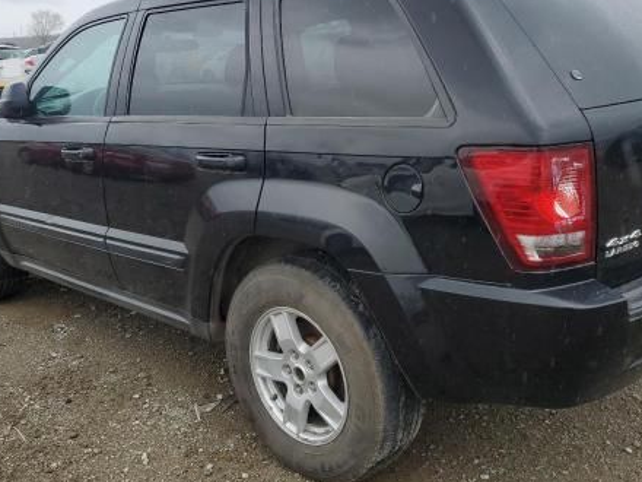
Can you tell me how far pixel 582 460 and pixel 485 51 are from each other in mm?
1632

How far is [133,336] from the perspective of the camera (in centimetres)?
401

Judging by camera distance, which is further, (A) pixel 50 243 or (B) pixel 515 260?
(A) pixel 50 243

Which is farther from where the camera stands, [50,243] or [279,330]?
[50,243]

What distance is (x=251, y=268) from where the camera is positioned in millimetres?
2813

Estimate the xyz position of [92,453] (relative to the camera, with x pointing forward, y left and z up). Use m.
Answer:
(2.94, 0.92, -0.86)

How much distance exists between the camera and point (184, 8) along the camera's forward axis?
3.01m

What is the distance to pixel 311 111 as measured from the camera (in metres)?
2.45

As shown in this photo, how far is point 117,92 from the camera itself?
128 inches

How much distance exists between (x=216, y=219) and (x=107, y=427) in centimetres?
112

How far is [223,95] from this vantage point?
2768 millimetres

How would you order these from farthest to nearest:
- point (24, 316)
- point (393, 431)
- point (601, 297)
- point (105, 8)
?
1. point (24, 316)
2. point (105, 8)
3. point (393, 431)
4. point (601, 297)

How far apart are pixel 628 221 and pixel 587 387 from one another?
509 mm

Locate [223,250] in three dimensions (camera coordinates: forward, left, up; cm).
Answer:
(272, 37, -3)

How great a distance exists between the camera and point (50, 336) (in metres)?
4.06

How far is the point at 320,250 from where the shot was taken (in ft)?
8.18

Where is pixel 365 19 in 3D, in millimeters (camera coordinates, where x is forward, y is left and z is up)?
(2321, -149, 740)

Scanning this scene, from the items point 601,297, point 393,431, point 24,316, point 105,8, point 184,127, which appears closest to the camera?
point 601,297

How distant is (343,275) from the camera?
2.43 m

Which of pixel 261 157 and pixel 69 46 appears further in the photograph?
pixel 69 46

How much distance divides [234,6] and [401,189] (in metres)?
1.17

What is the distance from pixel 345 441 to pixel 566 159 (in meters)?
1.23

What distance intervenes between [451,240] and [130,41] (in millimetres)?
1950
